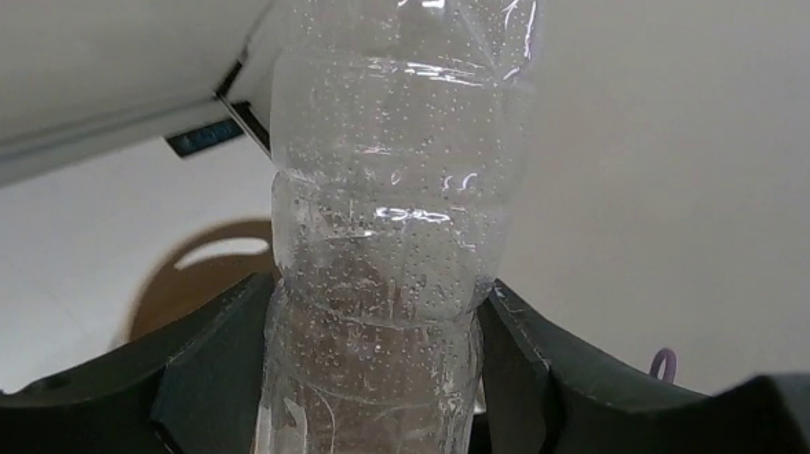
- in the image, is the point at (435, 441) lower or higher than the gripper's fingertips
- Lower.
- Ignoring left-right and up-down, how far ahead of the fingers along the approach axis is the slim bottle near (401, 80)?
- 1.8 cm.
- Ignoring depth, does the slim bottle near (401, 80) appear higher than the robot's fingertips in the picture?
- Yes.
